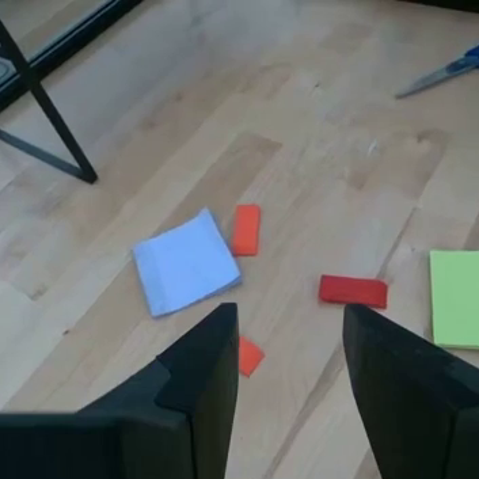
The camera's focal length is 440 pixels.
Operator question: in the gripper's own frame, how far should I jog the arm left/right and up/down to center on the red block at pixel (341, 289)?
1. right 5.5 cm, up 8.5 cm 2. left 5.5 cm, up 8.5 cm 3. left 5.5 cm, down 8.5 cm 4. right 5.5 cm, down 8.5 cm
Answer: 4
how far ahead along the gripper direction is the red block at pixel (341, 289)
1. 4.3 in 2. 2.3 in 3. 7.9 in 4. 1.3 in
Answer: 3
